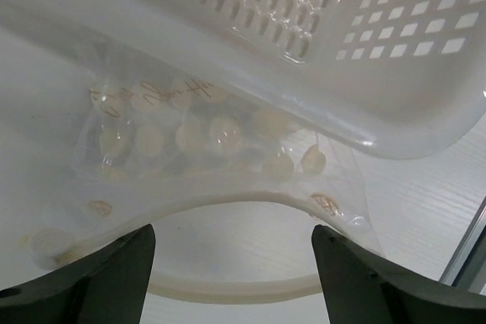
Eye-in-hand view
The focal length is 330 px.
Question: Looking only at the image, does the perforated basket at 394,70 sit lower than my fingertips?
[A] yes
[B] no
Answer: [B]

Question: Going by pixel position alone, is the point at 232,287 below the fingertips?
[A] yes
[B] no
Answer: [A]

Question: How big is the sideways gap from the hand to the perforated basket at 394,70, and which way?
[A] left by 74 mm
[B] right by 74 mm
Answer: [B]

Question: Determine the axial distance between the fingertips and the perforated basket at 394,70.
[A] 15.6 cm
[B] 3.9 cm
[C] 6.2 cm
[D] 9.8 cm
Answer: [C]

